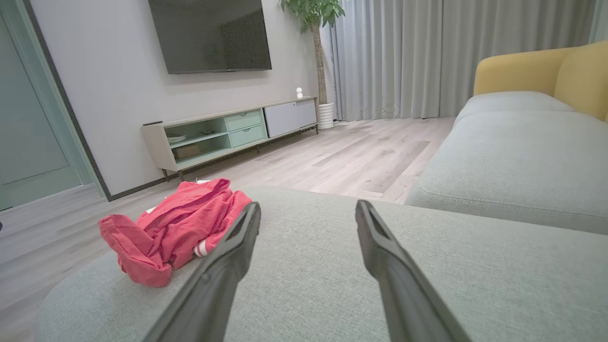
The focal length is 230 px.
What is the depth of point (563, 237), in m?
0.279
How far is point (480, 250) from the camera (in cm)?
27.1
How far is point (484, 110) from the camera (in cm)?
127.0
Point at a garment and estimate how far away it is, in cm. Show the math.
Position in the image: (153, 243)
Edge pixels: (118, 261), (231, 192)
Apparent size = √((231 - 118)² + (261 - 192)²) = 132 px
Actual size ≈ 18.3 cm
Distance = focal length × actual size / apparent size = 230 × 18.3 / 132 = 31.9 cm
